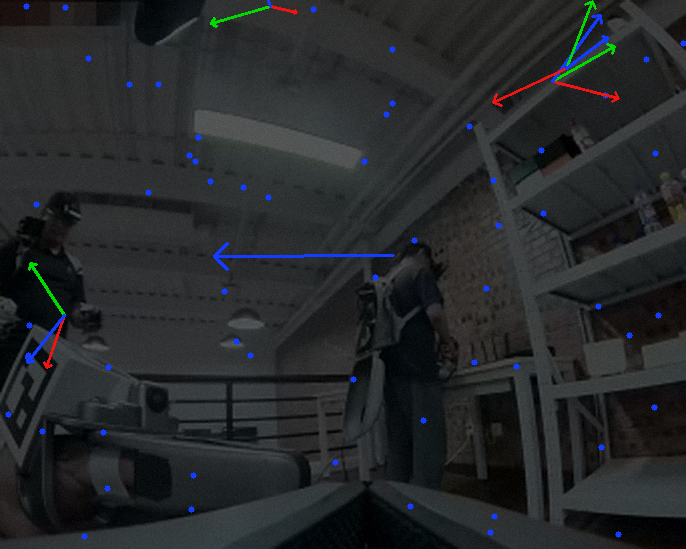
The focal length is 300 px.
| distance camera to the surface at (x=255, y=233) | 12 feet |
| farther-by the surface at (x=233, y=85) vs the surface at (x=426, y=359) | 2 feet |
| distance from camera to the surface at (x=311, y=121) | 8 feet |
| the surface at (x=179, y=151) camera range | 8 feet |
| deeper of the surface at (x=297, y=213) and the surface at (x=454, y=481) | the surface at (x=297, y=213) |
